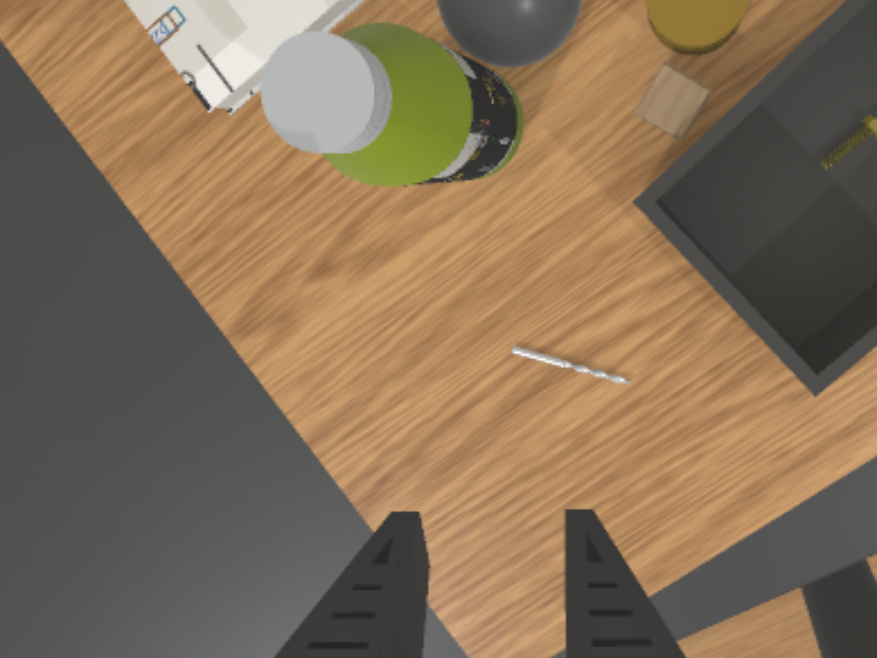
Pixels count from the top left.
The Euclidean distance from the gripper fingertips to the drill bit at <567, 363> is 9.6 in.
Projected onto the approach axis, the distance from the fingertips to the cube at <672, 102> comes to 8.8 in.
The straight-line distance between the gripper tips and the bottle at <391, 107> is 5.4 in.
The remaining forward travel before the fingers are even with the bolt at <855, 140> is 8.6 in.
